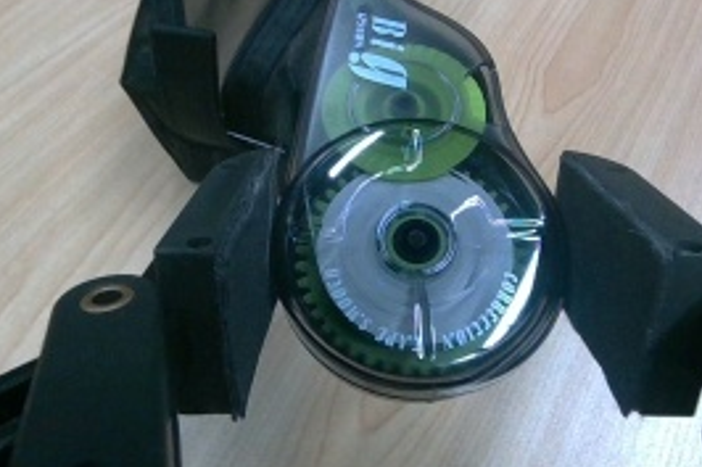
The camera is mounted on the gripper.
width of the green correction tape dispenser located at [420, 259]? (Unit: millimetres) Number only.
48

